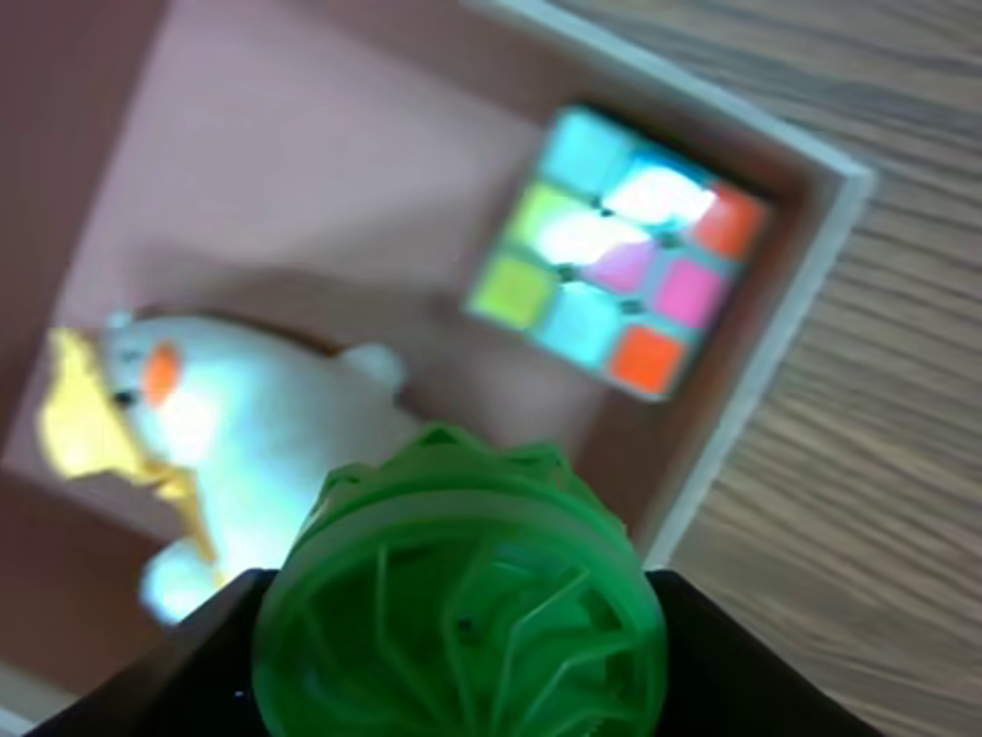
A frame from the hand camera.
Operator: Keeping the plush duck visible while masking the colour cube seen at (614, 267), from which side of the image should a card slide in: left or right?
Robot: Right
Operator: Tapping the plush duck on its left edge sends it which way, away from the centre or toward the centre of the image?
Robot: Toward the centre
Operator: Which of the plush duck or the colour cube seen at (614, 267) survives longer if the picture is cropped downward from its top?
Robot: The plush duck
